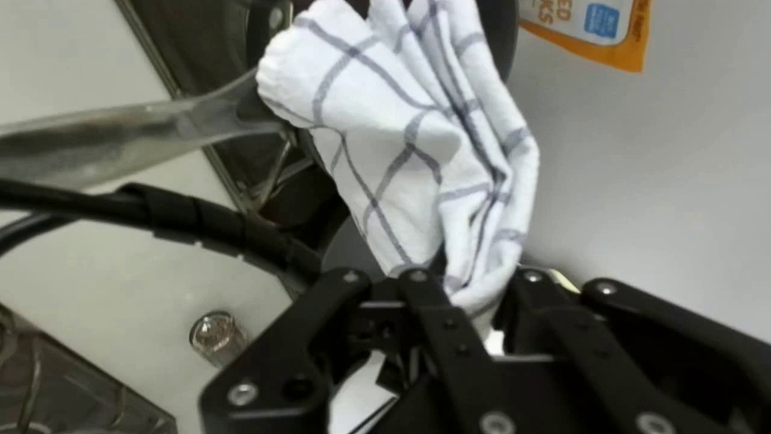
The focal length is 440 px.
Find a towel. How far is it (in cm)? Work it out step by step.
Location: (448, 167)
Opposite edges: (343, 198), (503, 84)
Size in pixels = √((503 − 343)² + (198 − 84)²) = 196 px
Real size ≈ 7.2 cm
Depth = focal length × real size / size in pixels = 440 × 7.2 / 196 = 16.2 cm
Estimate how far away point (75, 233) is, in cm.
31.3
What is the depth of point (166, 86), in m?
0.30
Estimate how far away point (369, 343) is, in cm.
11.8
